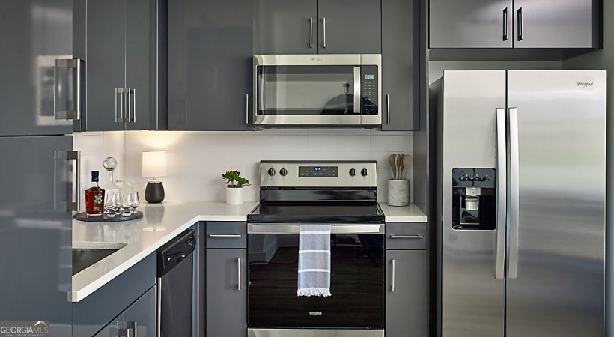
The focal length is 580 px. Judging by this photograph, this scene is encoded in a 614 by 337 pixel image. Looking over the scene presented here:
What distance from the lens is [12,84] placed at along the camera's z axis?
3.75 feet

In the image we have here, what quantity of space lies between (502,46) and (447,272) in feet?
4.11

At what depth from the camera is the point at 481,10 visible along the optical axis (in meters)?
3.12

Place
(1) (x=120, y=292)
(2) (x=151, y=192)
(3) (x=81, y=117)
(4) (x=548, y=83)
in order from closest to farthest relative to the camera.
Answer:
1. (1) (x=120, y=292)
2. (3) (x=81, y=117)
3. (4) (x=548, y=83)
4. (2) (x=151, y=192)

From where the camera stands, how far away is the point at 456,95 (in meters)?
2.88

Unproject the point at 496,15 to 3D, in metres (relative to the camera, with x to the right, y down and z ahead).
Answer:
(1.02, -0.83, 3.12)

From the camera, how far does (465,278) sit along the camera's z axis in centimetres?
291

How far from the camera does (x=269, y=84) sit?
10.7 ft

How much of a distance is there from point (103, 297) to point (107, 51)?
1.33 m

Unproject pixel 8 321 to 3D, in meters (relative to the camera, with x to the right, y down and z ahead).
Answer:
(-0.59, 0.30, 1.14)

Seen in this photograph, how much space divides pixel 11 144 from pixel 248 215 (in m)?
1.97

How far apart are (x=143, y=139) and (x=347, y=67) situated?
1.41m

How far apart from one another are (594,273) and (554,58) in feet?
4.31

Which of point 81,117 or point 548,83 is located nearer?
point 81,117

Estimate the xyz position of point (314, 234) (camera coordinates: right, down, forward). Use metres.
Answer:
(0.04, 0.34, 3.02)

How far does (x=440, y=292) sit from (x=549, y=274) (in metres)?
0.54

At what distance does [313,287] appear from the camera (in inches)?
119

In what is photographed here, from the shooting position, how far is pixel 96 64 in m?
2.53

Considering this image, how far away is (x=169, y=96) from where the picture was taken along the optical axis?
3336 mm

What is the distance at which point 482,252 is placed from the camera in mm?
2895

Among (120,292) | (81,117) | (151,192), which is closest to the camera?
(120,292)

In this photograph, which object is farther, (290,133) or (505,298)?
(290,133)

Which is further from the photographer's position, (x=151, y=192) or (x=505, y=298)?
(x=151, y=192)
